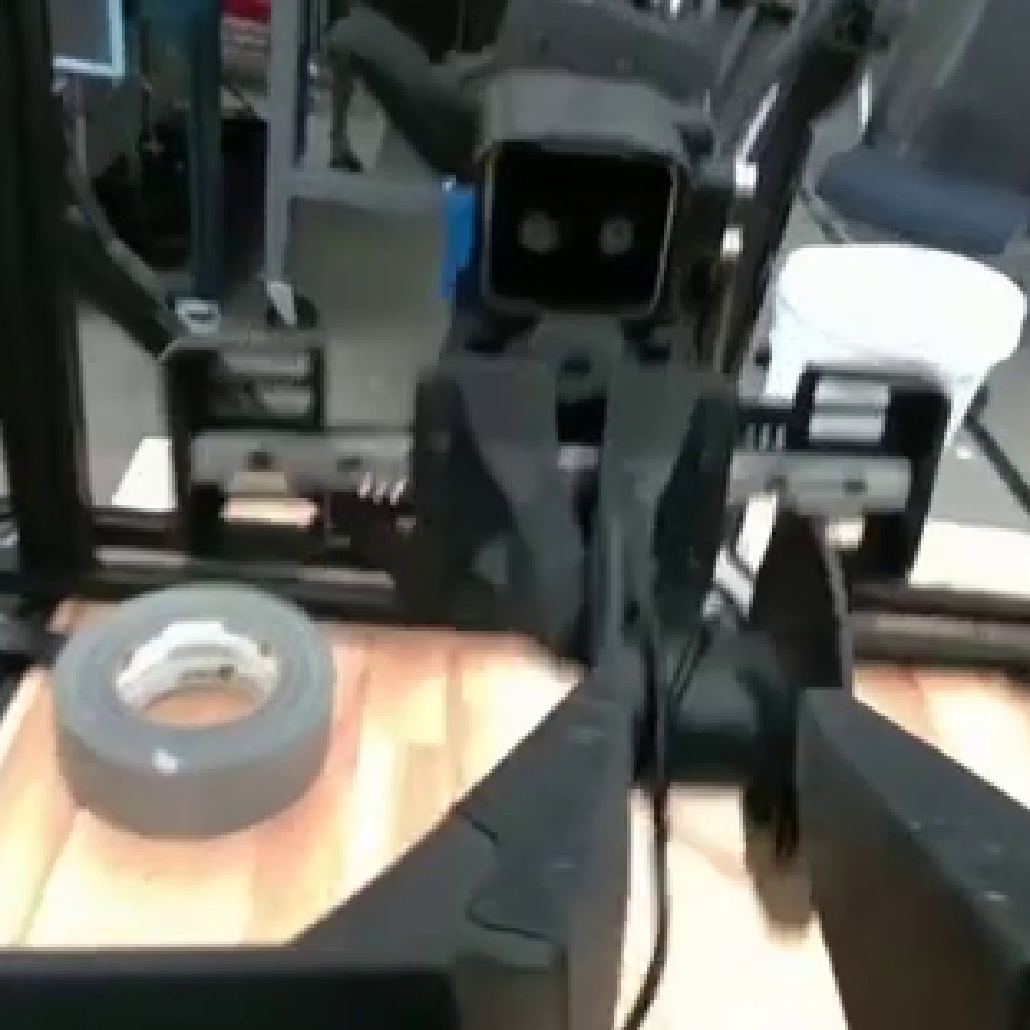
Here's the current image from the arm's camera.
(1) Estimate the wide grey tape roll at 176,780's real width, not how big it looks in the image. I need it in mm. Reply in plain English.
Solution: The width across the wide grey tape roll at 176,780 works out to 127 mm.
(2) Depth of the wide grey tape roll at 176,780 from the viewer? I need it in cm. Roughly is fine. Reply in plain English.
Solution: Seen from the camera, the wide grey tape roll at 176,780 lies at a depth of 49 cm.
